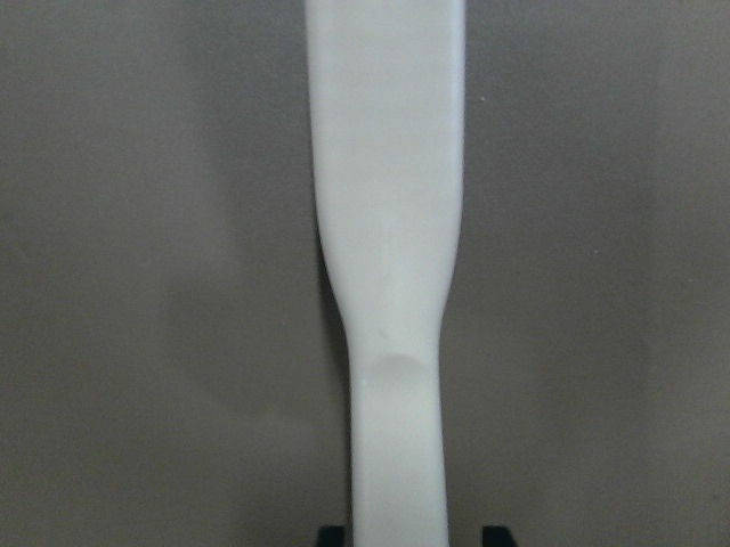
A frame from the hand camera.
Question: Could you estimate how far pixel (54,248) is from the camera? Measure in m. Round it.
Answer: roughly 0.19 m

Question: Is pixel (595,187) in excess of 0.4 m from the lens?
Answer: nope

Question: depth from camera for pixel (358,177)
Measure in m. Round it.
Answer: roughly 0.18 m

